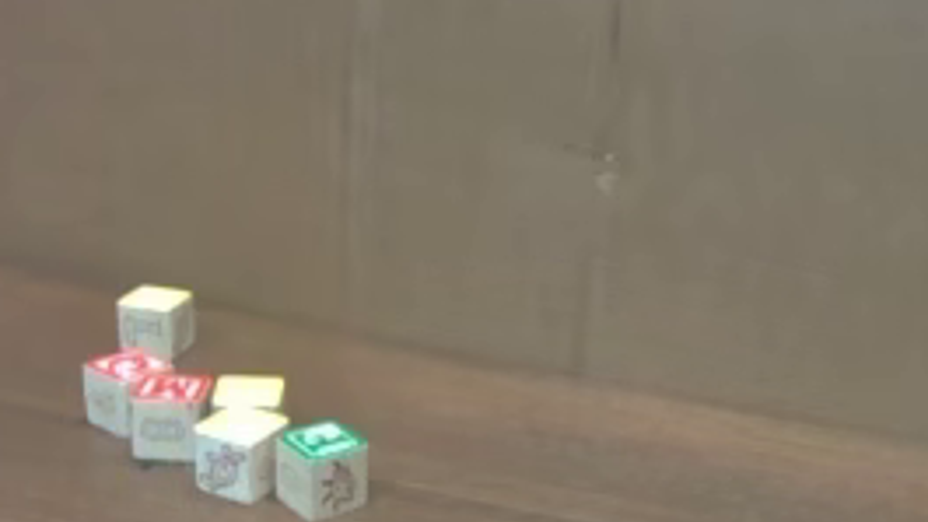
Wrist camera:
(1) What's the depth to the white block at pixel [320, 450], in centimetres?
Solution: 47.7 centimetres.
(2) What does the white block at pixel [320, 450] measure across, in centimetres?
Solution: 3.7 centimetres.
